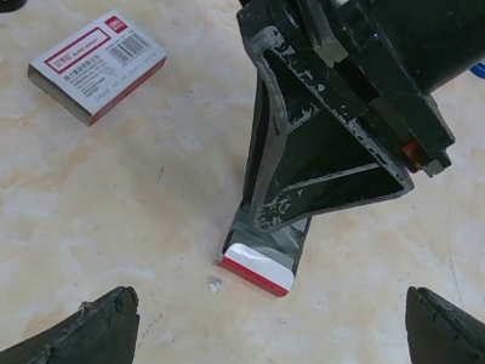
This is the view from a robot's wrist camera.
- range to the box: 26.7cm.
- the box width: 4.2cm.
